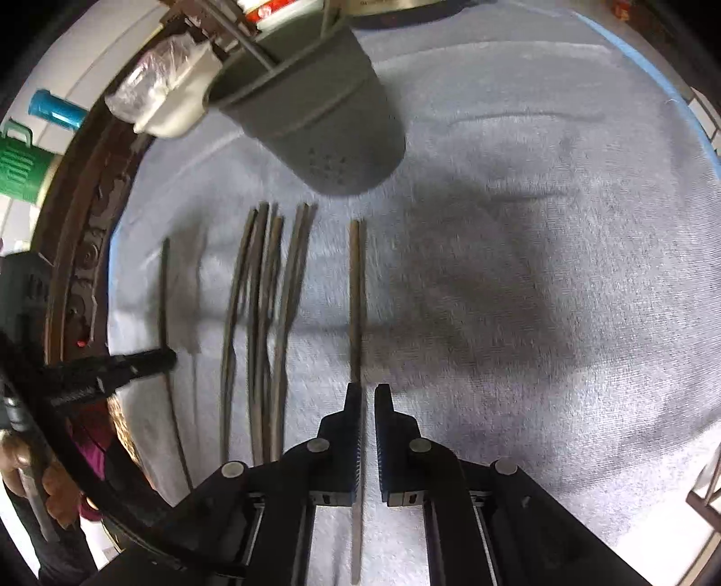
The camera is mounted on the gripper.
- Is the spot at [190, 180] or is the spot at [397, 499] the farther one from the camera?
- The spot at [190, 180]
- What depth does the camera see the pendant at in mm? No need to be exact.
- Not found
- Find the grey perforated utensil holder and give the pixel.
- [316, 121]
